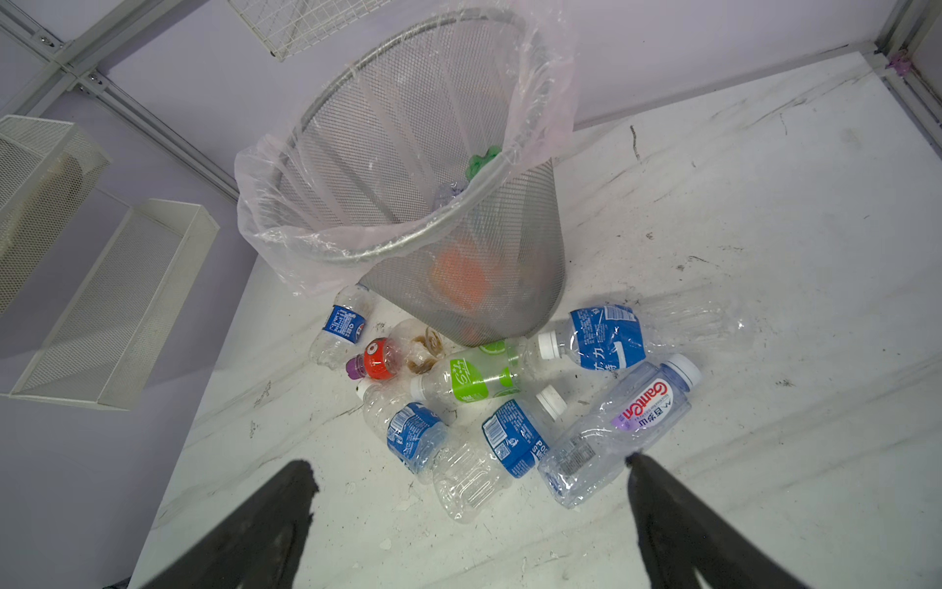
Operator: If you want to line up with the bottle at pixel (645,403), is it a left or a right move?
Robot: I'm going with right.
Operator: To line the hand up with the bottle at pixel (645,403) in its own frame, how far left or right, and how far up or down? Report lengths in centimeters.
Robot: You'd move 17.5 centimeters to the right and 14.9 centimeters down.
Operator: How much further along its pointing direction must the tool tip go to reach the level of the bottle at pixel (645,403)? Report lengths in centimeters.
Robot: The bottle at pixel (645,403) is 17.1 centimeters ahead.
